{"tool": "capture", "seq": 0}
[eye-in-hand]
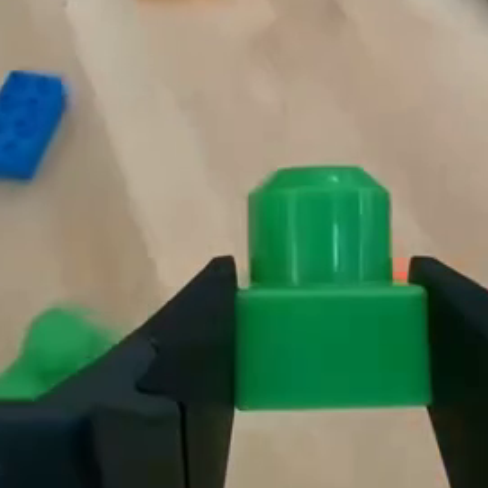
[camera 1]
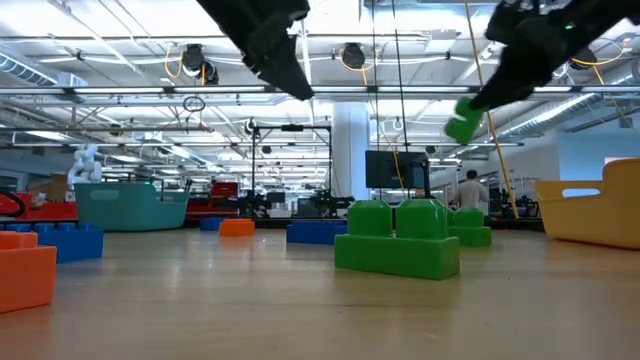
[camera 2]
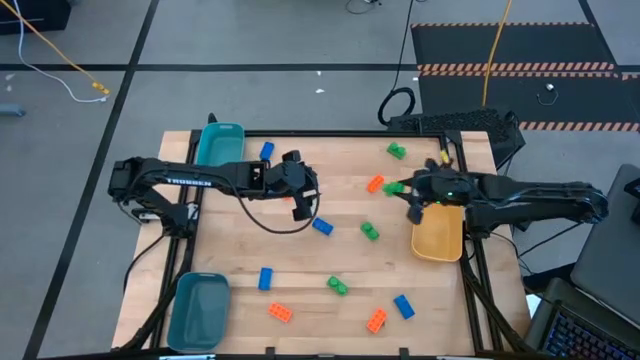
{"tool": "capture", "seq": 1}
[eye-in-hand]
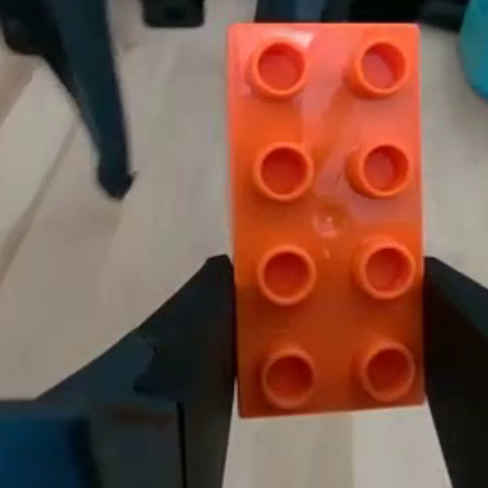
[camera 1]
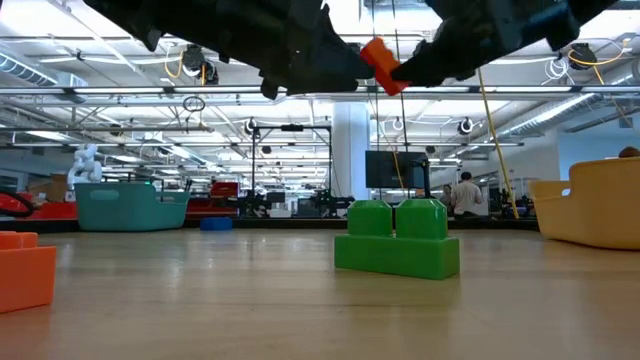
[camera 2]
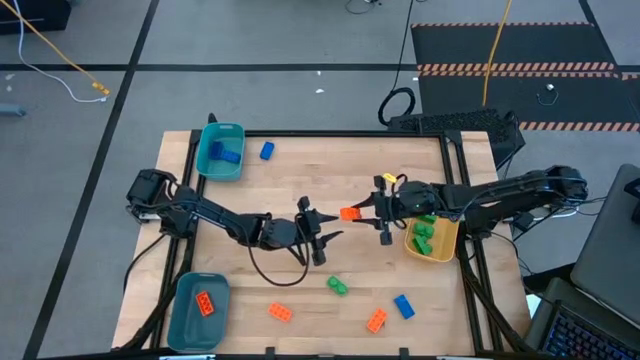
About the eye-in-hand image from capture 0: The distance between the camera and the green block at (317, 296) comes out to 9.1 cm.
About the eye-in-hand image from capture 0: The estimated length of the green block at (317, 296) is 4.1 cm.
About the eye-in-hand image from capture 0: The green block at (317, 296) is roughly 2.9 cm across.
